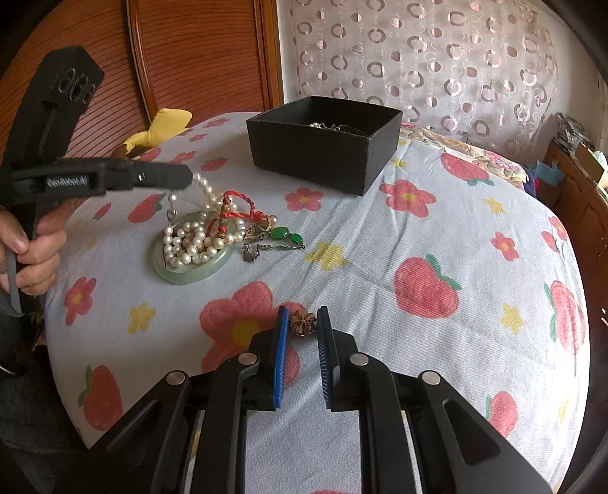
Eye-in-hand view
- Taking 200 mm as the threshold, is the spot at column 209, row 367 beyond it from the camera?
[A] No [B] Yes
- A
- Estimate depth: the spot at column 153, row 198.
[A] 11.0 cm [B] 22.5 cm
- B
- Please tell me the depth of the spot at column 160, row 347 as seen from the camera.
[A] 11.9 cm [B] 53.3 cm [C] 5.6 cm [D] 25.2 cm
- A
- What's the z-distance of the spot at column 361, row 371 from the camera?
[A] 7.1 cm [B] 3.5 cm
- A
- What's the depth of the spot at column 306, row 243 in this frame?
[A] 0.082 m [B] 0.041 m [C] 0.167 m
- C
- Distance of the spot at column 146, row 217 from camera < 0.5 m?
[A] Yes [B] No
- A
